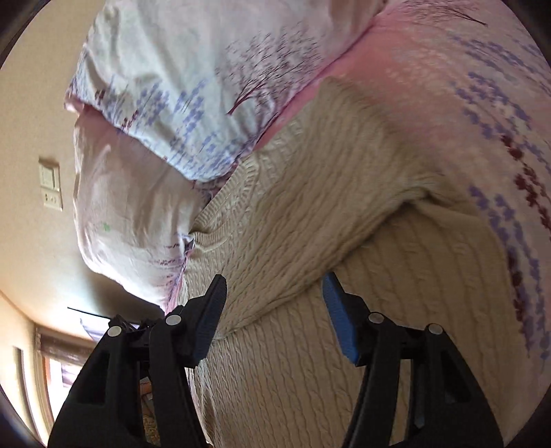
Give me the depth of the sweater at (310, 224). I need it in m. Number only.
0.188
